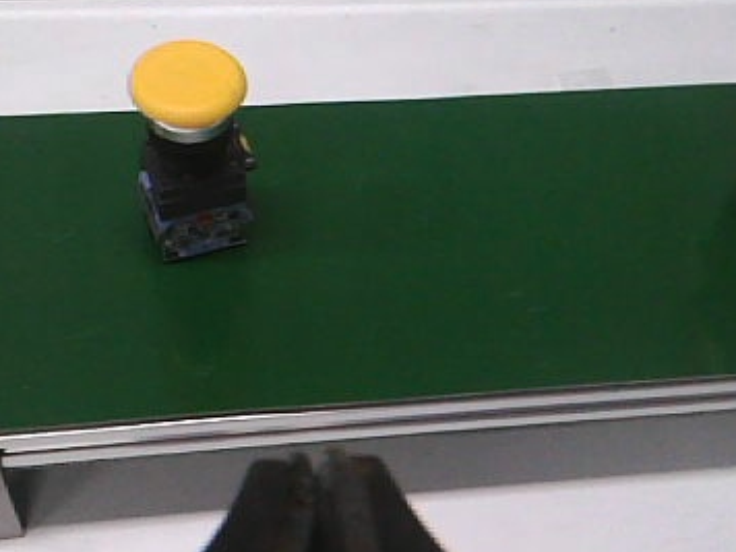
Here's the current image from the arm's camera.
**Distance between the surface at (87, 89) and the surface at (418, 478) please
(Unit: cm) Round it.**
about 27cm

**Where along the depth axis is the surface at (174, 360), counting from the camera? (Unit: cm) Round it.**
about 34cm

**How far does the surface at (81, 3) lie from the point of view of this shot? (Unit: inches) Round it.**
about 22in

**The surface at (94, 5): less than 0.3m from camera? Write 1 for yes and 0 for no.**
0

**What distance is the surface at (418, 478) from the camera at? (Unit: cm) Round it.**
about 41cm

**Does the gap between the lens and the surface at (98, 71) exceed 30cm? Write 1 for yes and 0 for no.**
1

